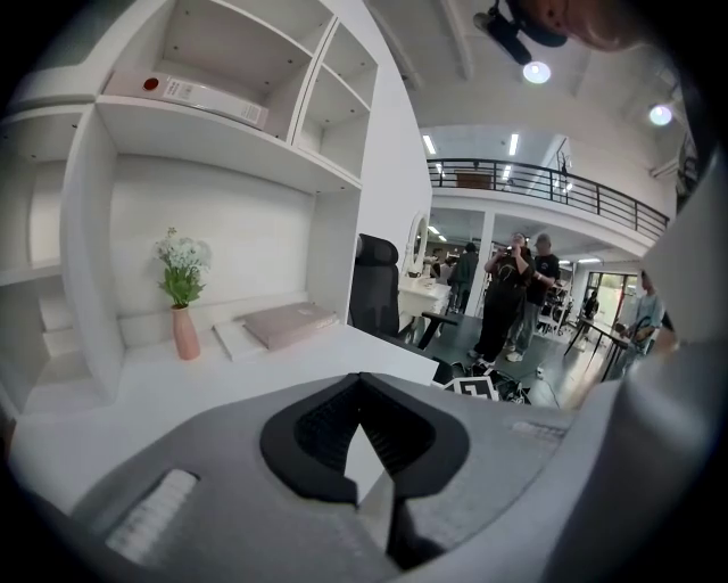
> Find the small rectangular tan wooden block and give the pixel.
I can't see the small rectangular tan wooden block here.
> How far away does the surface at <474, 306> sit from the point where this was shot (centimetres)?
343.5 cm.
> Estimate depth: the surface at <251, 220>. Use centimetres.
50.1 cm.
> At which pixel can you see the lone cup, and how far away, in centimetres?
This photo doesn't show any lone cup.
